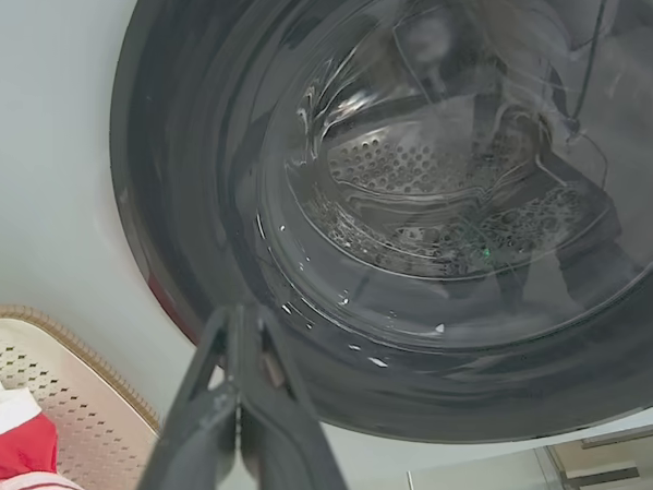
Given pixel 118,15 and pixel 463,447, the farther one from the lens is pixel 463,447.
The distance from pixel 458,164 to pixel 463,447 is 28.4cm.
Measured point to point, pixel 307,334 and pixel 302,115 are 18.3cm apart.
